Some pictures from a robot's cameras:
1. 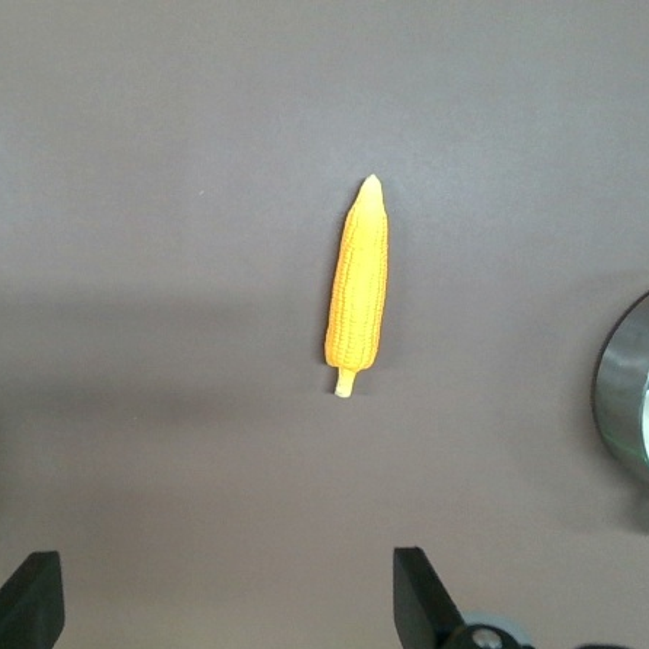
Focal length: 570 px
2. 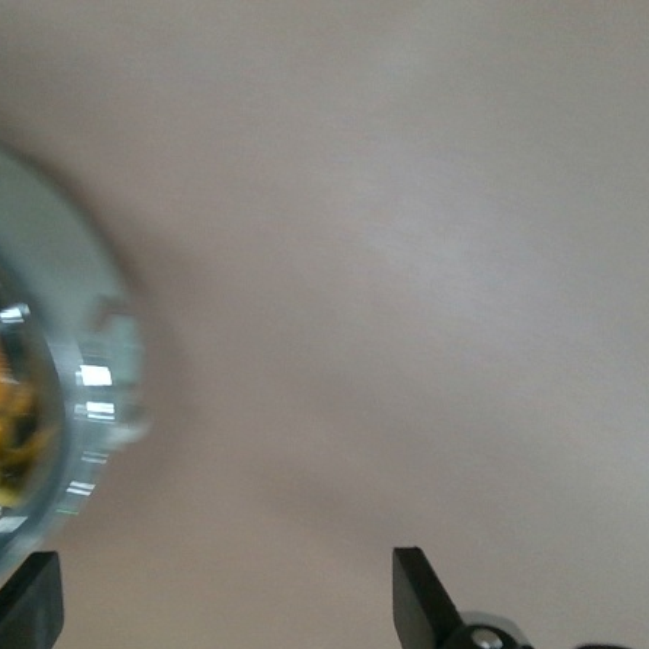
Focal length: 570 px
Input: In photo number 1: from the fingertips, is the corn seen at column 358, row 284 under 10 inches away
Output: no
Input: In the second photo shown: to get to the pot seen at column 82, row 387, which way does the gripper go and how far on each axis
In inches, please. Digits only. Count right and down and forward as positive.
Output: -3.0, -1.2, 4.3
